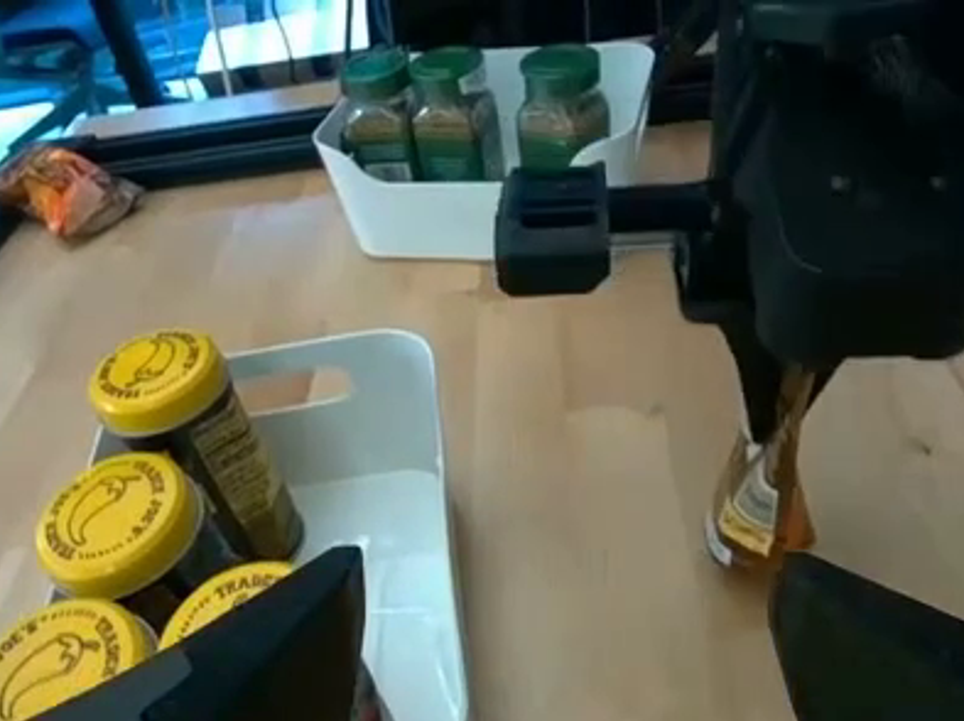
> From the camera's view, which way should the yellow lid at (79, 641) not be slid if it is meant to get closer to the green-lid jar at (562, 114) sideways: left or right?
Left.
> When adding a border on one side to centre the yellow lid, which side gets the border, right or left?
Left.
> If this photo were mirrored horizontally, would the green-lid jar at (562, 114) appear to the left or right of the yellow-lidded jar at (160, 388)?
Left.
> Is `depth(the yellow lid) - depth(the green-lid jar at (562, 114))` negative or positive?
Negative.
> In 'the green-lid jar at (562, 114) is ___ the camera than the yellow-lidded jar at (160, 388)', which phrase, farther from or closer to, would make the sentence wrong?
Closer to.
